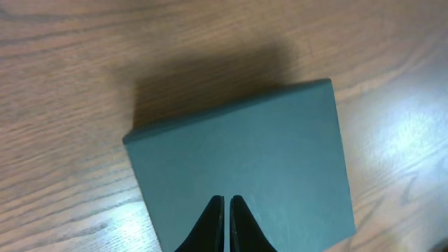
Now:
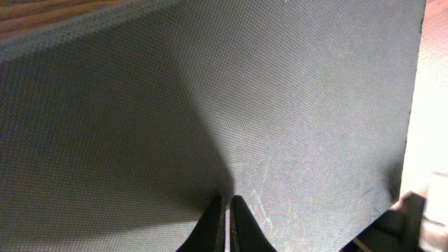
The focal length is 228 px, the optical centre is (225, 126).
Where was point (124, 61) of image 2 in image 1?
[180, 143]
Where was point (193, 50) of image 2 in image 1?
[203, 137]
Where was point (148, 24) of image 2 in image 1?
[188, 131]
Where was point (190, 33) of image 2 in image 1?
[202, 132]
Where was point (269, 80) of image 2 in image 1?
[236, 145]
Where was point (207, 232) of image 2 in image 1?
on the gripper
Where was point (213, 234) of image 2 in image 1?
on the gripper
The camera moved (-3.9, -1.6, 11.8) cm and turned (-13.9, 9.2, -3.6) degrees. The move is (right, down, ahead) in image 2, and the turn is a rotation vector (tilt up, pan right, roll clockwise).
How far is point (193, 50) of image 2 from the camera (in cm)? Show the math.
In image 1: (203, 137)
Lens distortion: small
Without the rotation = (203, 137) rotated by (13.9, -9.2, 3.6) degrees = (165, 78)
Shift in x = 165 - 193 = -28 px
Pixels from centre = 165 - 225 = -60 px
Depth = (focal length * move right - pixels from centre * move ahead) / shift = (228 * (-3.9) - (-60) * 11.8) / (-28) = (-889.2 - (-708)) / (-28) = -181.2 / (-28) = 6.5 cm
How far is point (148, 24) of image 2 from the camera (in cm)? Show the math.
In image 1: (188, 131)
Lens distortion: small
Without the rotation = (188, 131) rotated by (13.9, -9.2, 3.6) degrees = (149, 70)
Shift in y = 70 - 24 = 46 px
Pixels from centre = 70 - 126 = -56 px
Depth = (focal length * move down - pixels from centre * move ahead) / shift = (228 * (-1.6) - (-56) * 11.8) / 46 = (-364.8 - (-660.8)) / 46 = 296 / 46 = 6.4 cm
